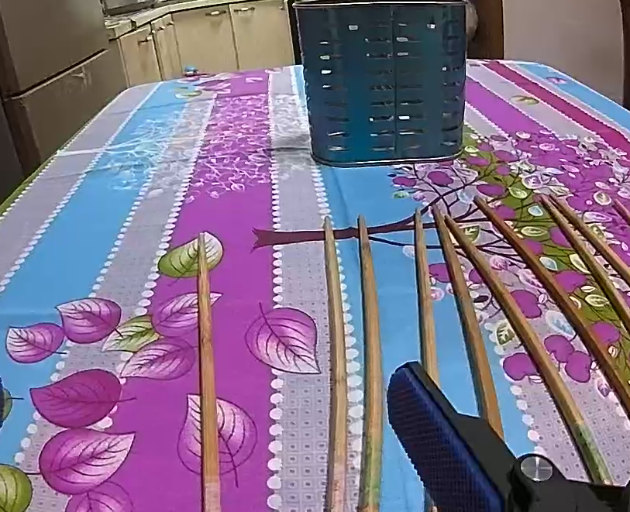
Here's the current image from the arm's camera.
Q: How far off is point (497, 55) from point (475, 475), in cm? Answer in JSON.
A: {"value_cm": 174.6}
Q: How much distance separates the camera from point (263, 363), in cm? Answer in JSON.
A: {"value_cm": 23.3}
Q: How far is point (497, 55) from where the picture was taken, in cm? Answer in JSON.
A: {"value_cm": 152.3}
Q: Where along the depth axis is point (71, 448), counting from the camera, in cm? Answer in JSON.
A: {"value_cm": 18.4}
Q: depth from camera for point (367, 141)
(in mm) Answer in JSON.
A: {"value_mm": 408}
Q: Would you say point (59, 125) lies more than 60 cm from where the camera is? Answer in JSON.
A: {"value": true}
